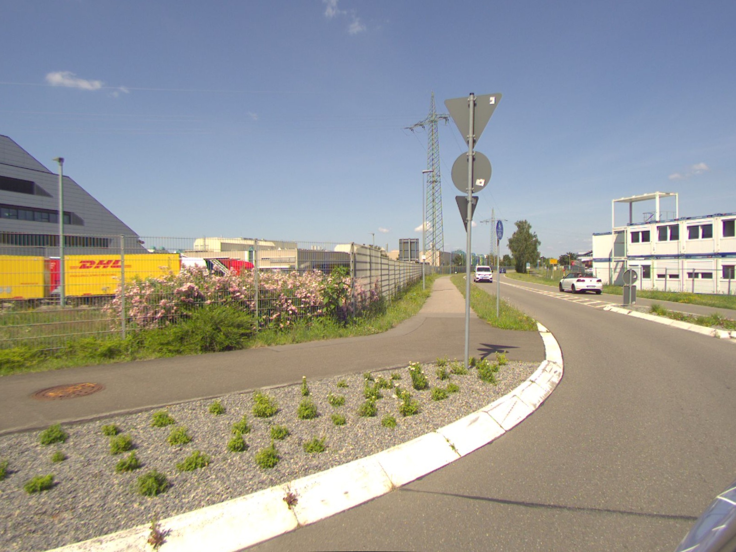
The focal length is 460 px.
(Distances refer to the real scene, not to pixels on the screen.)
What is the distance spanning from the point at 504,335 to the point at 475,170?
4.85m

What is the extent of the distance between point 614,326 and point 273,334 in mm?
9060

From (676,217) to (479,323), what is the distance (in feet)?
101

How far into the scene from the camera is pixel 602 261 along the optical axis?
4949 cm

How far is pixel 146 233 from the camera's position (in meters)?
8.31

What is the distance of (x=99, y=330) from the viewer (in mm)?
7797

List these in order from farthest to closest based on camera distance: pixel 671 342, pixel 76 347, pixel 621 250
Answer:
pixel 621 250
pixel 671 342
pixel 76 347

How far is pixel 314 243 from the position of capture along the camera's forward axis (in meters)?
10.4

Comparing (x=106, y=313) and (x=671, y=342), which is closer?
(x=106, y=313)

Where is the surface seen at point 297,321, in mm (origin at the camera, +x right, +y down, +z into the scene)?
(-1561, 983, 10164)

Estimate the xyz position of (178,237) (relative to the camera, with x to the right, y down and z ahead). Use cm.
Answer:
(-357, -71, 857)

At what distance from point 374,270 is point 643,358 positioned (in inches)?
324

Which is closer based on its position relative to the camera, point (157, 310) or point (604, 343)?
point (157, 310)

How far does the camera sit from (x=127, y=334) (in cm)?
810

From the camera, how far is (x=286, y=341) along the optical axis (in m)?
9.08

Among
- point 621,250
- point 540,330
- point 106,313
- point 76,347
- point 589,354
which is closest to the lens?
point 76,347

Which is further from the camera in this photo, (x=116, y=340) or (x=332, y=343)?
(x=332, y=343)

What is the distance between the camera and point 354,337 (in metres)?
9.69

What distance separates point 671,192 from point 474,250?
145ft

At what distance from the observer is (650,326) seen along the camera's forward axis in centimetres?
1226

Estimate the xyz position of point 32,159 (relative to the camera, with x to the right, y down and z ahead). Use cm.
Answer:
(-5493, -1834, 7421)

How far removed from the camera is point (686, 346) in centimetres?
913

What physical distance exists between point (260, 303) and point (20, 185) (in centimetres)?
8183
